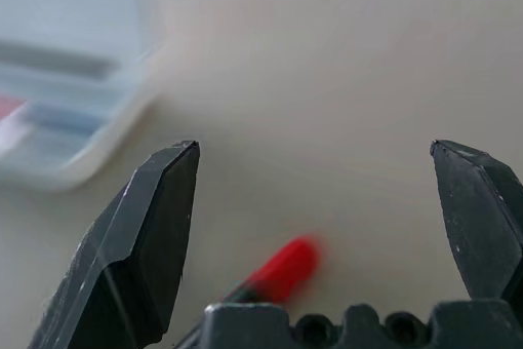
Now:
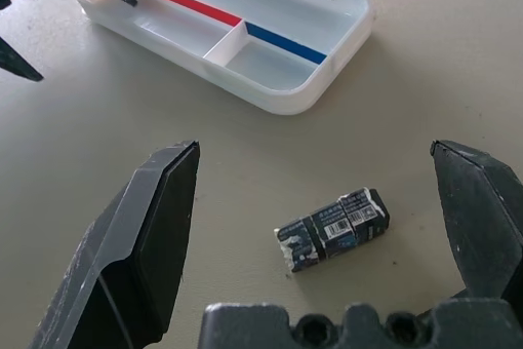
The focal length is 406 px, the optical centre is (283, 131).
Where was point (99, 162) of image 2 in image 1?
out of view
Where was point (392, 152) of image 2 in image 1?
hidden
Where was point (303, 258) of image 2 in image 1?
hidden
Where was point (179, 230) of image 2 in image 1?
on the gripper
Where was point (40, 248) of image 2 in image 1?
out of view
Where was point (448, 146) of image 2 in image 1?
on the gripper
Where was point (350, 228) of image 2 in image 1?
hidden
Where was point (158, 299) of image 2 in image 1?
on the gripper
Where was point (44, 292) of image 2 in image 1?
out of view
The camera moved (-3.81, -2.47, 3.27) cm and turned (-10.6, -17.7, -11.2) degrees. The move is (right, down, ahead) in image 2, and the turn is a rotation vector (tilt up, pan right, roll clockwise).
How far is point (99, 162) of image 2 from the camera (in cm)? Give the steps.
In image 1: out of view, so can't triangulate
Estimated depth ≈ 21.0 cm
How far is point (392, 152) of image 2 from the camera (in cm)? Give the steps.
In image 1: hidden, so can't triangulate
Estimated depth ≈ 18.9 cm
